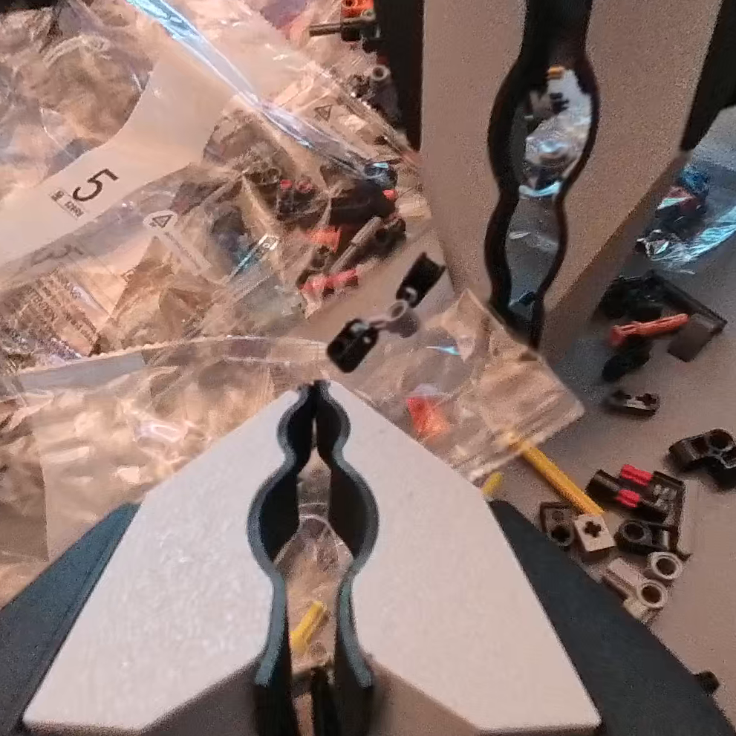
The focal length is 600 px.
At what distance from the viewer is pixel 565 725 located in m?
0.061

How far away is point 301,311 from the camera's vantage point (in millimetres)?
240

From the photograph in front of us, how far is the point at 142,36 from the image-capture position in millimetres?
284

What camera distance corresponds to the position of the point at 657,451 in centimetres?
19.1

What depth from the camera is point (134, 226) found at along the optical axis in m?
0.247

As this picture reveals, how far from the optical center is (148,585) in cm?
7.4

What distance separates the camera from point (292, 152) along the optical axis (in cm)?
26.4

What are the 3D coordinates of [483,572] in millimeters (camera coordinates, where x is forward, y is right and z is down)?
(81, 15, 29)

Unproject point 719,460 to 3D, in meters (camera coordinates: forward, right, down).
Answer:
(0.178, 0.099, 0.028)

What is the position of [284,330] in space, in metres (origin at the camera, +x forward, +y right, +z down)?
(0.239, -0.035, -0.013)

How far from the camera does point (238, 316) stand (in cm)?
23.1

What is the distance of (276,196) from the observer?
261 millimetres
